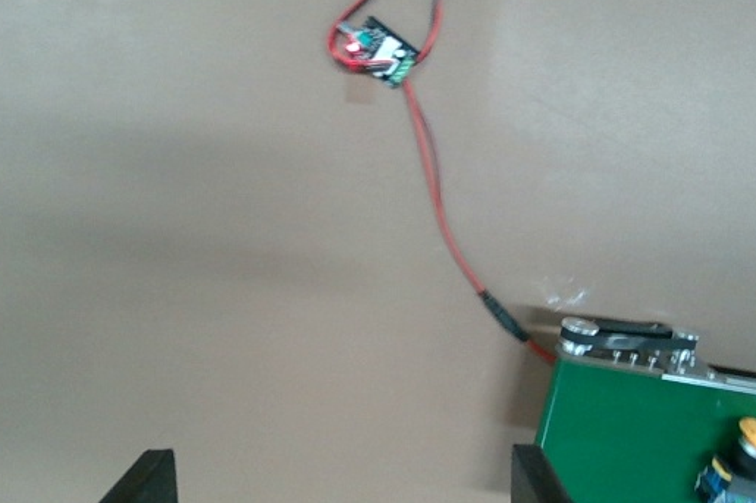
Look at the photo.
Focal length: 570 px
> Is the small circuit board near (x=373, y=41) less than 50 centimetres from where the fingers end? Return a boolean.
True
